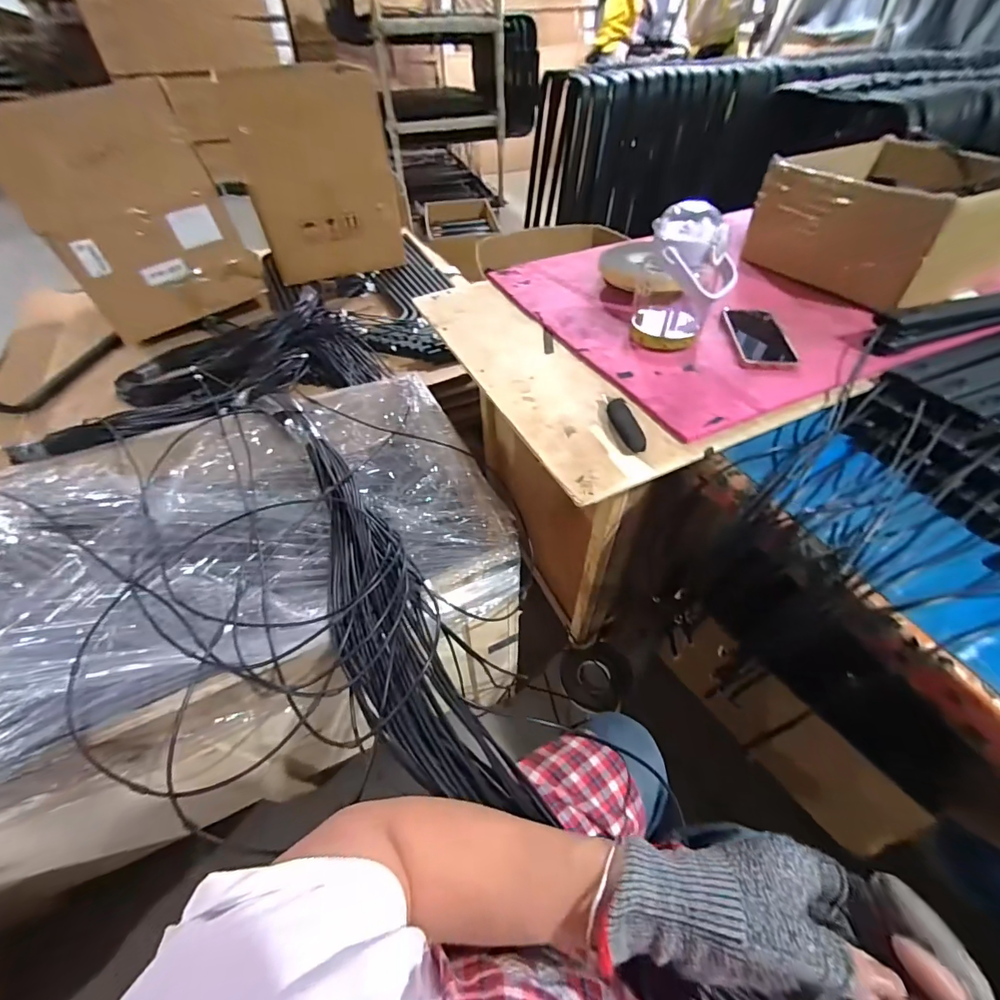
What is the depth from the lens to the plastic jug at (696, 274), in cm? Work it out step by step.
Edge pixels: (705, 200), (668, 351)
Real span parallel to the image plane: about 22.4 cm
Span in pixels = sqrt((705 - 668)^2 + (351 - 200)^2) = 155 px
Focal length: about 440 px
Depth = focal length * real span / span in pixels = 440 * 22.4 / 155 = 63.6 cm
